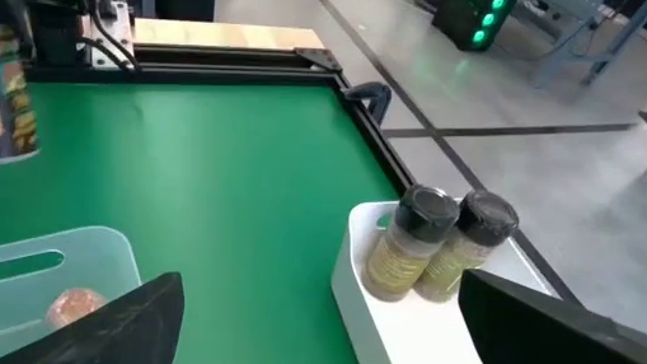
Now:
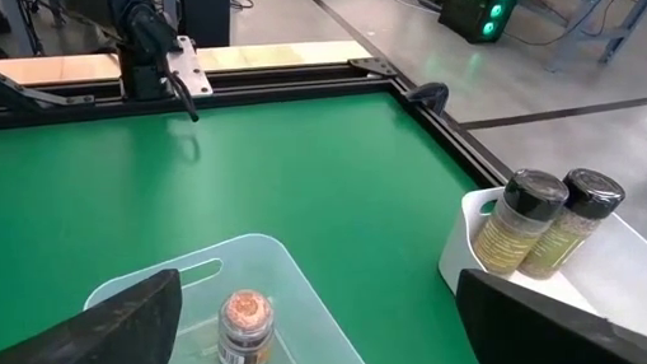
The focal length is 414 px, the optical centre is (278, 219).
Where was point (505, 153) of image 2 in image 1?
[477, 163]
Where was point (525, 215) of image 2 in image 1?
[412, 235]
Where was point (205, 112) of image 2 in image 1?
[125, 87]
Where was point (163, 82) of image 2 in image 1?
[79, 48]
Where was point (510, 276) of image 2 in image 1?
[403, 297]
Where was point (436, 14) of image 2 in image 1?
[430, 16]
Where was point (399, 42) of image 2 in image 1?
[390, 40]
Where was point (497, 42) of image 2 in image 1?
[486, 52]
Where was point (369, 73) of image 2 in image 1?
[313, 64]
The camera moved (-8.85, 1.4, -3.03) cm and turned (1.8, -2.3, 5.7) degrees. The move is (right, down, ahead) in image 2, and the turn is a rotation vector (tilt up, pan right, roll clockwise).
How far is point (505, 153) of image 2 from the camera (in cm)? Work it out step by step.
Same point in image 1: (477, 163)
Lens distortion: small
Corrected for the turn = (477, 163) rotated by (-1.8, 2.3, -5.7) degrees = (491, 155)
Disparity in x = 491 - 505 = -14 px
Pixels from centre = 491 - 278 = 213 px
Depth = (focal length * move right - pixels from centre * move ahead) / disparity = (414 * (-8.85) - 213 * (-3.03)) / (-14) = (-3663.9 - (-645.39)) / (-14) = -3018.51 / (-14) = 215.6 cm
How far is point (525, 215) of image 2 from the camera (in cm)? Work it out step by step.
Same point in image 1: (412, 235)
Lens distortion: small
Corrected for the turn = (412, 235) rotated by (-1.8, 2.3, -5.7) degrees = (432, 234)
Disparity in x = 432 - 525 = -93 px
Pixels from centre = 432 - 278 = 154 px
Depth = (focal length * move right - pixels from centre * move ahead) / disparity = (414 * (-8.85) - 154 * (-3.03)) / (-93) = (-3663.9 - (-466.62)) / (-93) = -3197.28 / (-93) = 34.4 cm
